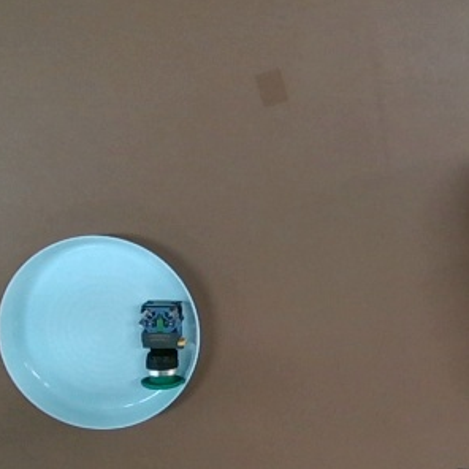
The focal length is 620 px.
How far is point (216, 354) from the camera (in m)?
0.586
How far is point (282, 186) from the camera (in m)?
0.566
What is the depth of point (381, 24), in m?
0.547
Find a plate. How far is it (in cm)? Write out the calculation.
Pixel: (68, 331)
Edge pixels: (98, 236), (98, 428)
Span in the image = 428 - 236 = 192 px
Real span ≈ 18.1 cm
Depth = focal length × real span / span in the image = 620 × 18.1 / 192 = 58.4 cm
